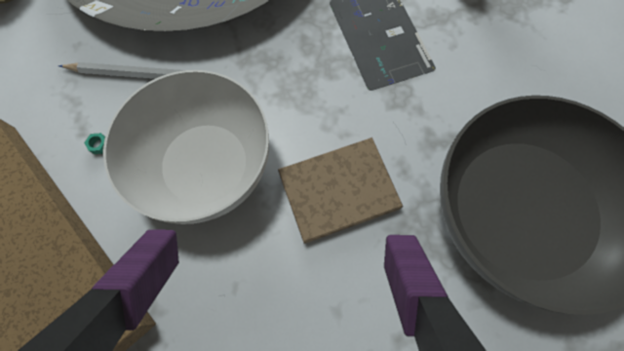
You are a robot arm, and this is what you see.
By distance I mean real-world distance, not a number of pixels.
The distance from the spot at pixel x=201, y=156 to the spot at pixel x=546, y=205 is 22.8 centimeters.
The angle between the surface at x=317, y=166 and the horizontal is 0°.
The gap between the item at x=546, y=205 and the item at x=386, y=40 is 5.7 centimeters.
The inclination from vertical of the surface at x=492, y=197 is 90°.
